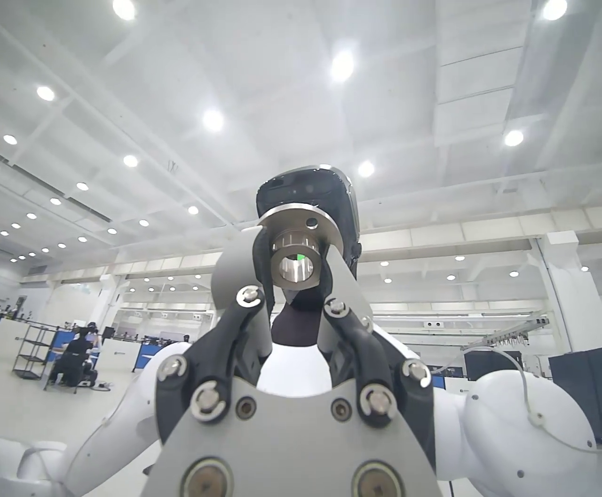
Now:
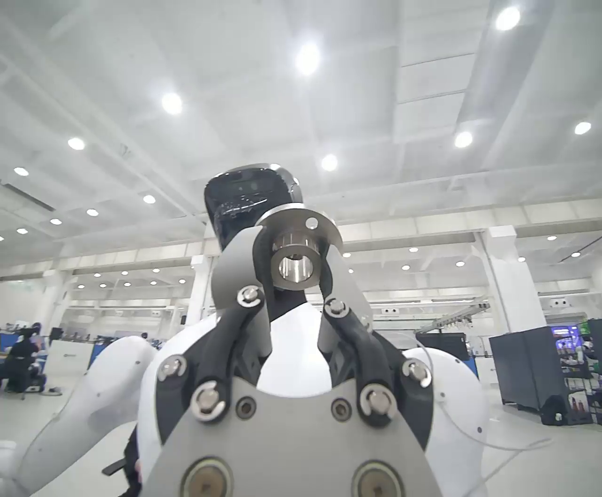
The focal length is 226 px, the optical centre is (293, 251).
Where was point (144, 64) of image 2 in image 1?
[189, 85]
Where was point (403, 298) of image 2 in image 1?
[448, 311]
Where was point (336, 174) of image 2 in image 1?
[374, 180]
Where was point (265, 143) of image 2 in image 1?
[301, 152]
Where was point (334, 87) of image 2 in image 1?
[370, 92]
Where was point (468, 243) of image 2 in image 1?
[523, 251]
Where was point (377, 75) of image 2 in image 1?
[416, 76]
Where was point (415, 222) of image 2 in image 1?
[461, 228]
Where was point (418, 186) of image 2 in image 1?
[465, 189]
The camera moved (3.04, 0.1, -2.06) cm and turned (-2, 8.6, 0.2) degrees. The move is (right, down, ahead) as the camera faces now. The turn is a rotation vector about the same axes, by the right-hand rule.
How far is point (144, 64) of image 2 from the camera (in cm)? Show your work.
In image 1: (189, 85)
Lens distortion: too large to triangulate
Estimated depth ≈ 315.7 cm
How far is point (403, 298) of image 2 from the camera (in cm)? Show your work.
In image 1: (448, 311)
Lens distortion: small
With the camera's turn undone = (448, 311) rotated by (2, -8.6, -0.2) degrees = (402, 298)
Parallax in x = 402 - 403 = -1 px, too small to triangulate
Estimated depth ≈ 684.0 cm
